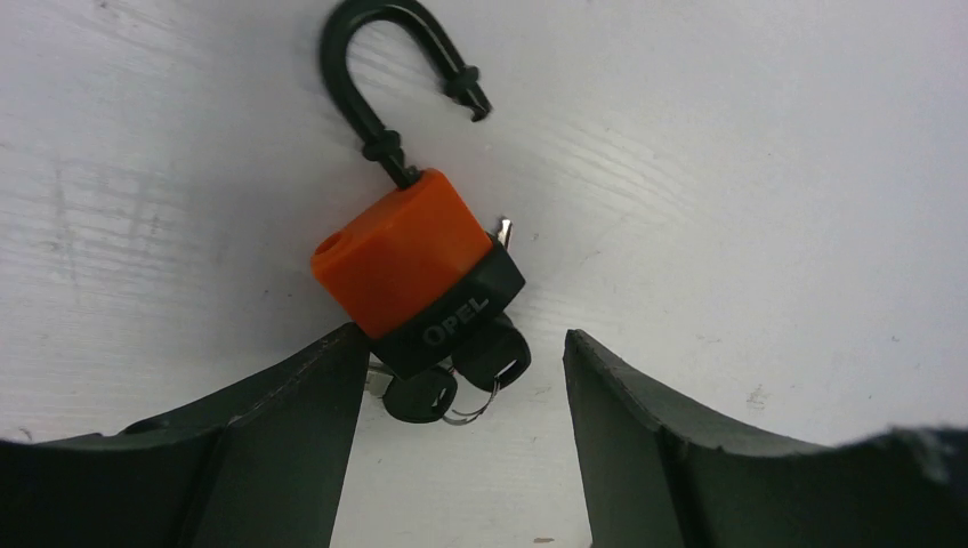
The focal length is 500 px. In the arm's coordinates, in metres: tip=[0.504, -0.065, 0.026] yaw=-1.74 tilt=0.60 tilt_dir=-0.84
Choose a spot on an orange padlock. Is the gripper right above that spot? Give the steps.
Orange padlock: pixel (400, 251)
Where the gripper would land: (464, 336)
Gap right in the image ≈ -0.020 m
Gap up in the image ≈ 0.032 m
Image right, in the arm's axes = (cos(yaw), sin(yaw)) = (cos(-1.74), sin(-1.74)) = (-0.168, -0.986)
Image up, in the arm's axes = (-sin(yaw), cos(yaw)) = (0.986, -0.168)
Move = gap right × image right + gap up × image up = -0.020 × (-0.168, -0.986) + 0.032 × (0.986, -0.168) = (0.035, 0.014) m
Goal = tip + move = (0.504, -0.065) + (0.035, 0.014) = (0.539, -0.051) m
Distance to move = √(0.035² + 0.014²) = 0.038 m
Lined up (within 0.02 m)? 0.038 ≥ 0.02, so no
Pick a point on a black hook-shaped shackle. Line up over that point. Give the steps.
Black hook-shaped shackle: pixel (354, 91)
Where the gripper would land: (464, 336)
Gap right in the image ≈ -0.025 m
Gap up in the image ≈ 0.069 m
Image right, in the arm's axes = (cos(yaw), sin(yaw)) = (cos(-1.74), sin(-1.74)) = (-0.168, -0.986)
Image up, in the arm's axes = (-sin(yaw), cos(yaw)) = (0.986, -0.168)
Move = gap right × image right + gap up × image up = -0.025 × (-0.168, -0.986) + 0.069 × (0.986, -0.168) = (0.072, 0.013) m
Goal = tip + move = (0.504, -0.065) + (0.072, 0.013) = (0.576, -0.052) m
Distance to move = √(0.072² + 0.013²) = 0.073 m
Lined up before moving (within 0.02 m)? 0.073 ≥ 0.02, so no
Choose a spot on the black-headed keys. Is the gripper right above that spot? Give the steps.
Black-headed keys: pixel (428, 394)
Where the gripper would land: (464, 336)
Gap right in the image ≈ -0.012 m
Gap up in the image ≈ -0.021 m
Image right, in the arm's axes = (cos(yaw), sin(yaw)) = (cos(-1.74), sin(-1.74)) = (-0.168, -0.986)
Image up, in the arm's axes = (-sin(yaw), cos(yaw)) = (0.986, -0.168)
Move = gap right × image right + gap up × image up = -0.012 × (-0.168, -0.986) + (-0.021) × (0.986, -0.168) = (-0.019, 0.015) m
Goal = tip + move = (0.504, -0.065) + (-0.019, 0.015) = (0.485, -0.050) m
Distance to move = √((-0.019)² + 0.015²) = 0.024 m
Lined up (within 0.02 m)? 0.024 ≥ 0.02, so no
